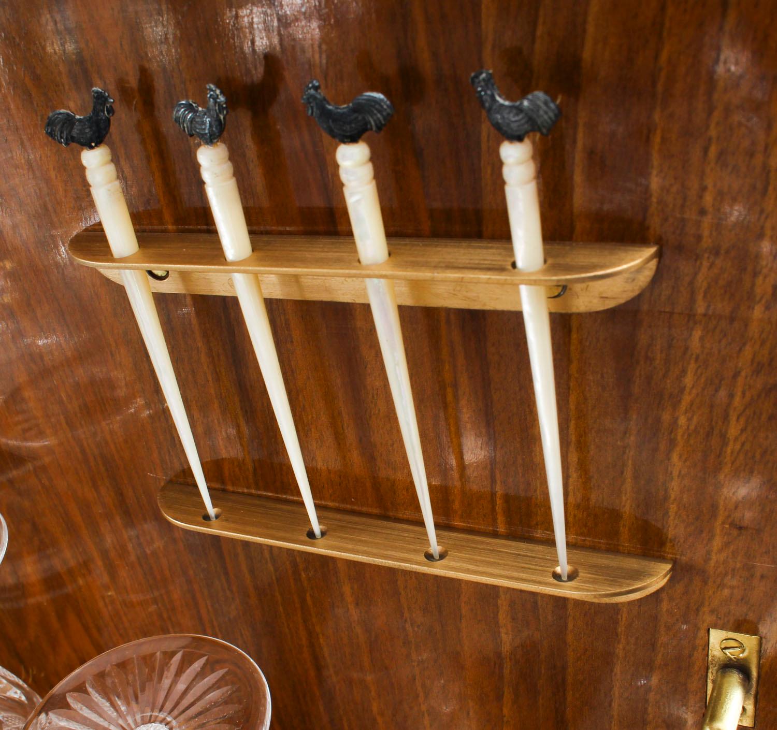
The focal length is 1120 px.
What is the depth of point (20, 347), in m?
0.248
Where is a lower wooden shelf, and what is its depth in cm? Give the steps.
Position in the image: (411, 548)
Endpoints: (162, 505), (663, 583)
Size in the image = √((663 - 162)² + (583 - 505)²) = 507 px
Real size ≈ 9.9 cm
Depth = focal length × real size / size in the image = 1120 × 9.9 / 507 = 21.9 cm
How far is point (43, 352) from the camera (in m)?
0.246
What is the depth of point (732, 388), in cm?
18.5
